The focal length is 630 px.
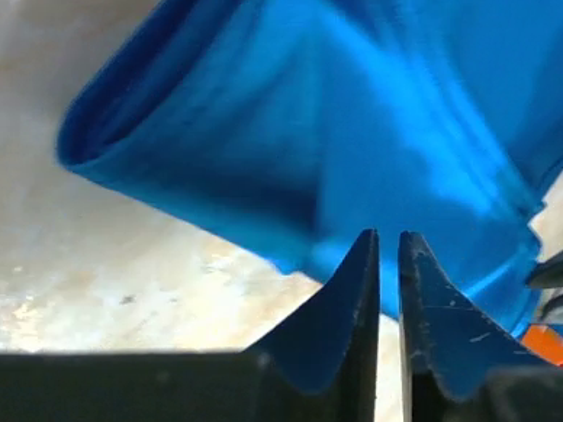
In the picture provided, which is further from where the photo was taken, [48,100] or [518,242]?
[518,242]

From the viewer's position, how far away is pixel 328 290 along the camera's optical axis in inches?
4.39

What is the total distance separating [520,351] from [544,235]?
1.013 feet

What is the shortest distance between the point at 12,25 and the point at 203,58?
35 millimetres

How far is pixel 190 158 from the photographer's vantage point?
0.14 meters

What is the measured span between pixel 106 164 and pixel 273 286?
0.08 meters

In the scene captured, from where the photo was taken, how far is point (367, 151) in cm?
17.8

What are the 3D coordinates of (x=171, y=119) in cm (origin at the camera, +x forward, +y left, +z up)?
(13.1, 2.1, 1.9)

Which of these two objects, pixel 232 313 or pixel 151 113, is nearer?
pixel 151 113

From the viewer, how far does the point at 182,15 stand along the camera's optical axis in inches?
4.82

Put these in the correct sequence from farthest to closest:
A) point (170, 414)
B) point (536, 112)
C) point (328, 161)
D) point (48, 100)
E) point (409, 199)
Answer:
point (536, 112) > point (409, 199) > point (328, 161) > point (48, 100) > point (170, 414)

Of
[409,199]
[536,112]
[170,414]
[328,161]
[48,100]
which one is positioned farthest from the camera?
[536,112]

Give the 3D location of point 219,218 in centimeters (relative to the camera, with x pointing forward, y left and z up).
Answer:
(15.6, 1.4, -0.2)

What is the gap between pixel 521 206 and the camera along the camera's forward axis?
258mm

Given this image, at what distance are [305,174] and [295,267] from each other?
3.0cm

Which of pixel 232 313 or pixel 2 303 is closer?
pixel 2 303

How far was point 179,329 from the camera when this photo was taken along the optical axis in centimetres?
17.5

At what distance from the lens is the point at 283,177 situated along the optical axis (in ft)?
0.53

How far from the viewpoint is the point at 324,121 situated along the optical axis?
16.0 cm

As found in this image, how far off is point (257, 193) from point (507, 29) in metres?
0.10

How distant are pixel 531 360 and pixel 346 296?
0.04 meters

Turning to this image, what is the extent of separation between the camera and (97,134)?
12.4 centimetres

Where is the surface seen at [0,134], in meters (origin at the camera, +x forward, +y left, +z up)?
(0.114, 0.047, 0.013)
